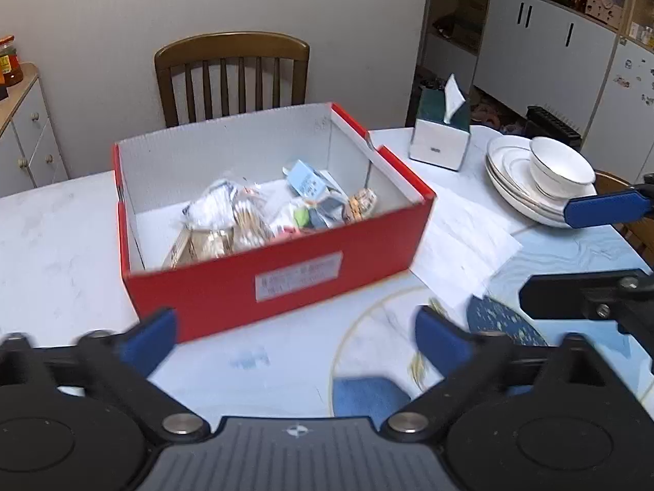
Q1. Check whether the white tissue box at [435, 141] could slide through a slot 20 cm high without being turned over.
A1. yes

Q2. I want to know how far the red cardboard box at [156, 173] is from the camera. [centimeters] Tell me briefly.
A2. I'd say 44.0 cm.

